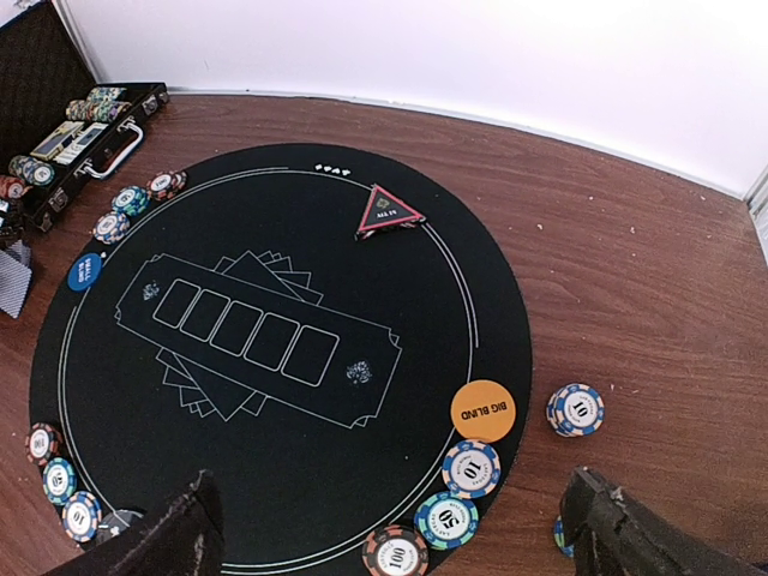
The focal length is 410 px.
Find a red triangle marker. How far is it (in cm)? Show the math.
Pixel: (388, 213)
Edges: (365, 211), (411, 227)
Apparent span = √((411 − 365)² + (227 − 211)²) = 49 px
Physical span ≈ 4.7 cm
Distance = focal length × physical span / apparent span = 410 × 4.7 / 49 = 39.3 cm
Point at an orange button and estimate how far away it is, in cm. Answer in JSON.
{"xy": [484, 411], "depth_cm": 28.4}
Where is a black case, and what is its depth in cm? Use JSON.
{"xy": [63, 83], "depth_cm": 49.5}
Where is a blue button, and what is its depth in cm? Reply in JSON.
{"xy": [87, 270], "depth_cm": 36.0}
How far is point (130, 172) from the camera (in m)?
0.453
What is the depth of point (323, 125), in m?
0.481
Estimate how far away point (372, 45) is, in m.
0.452
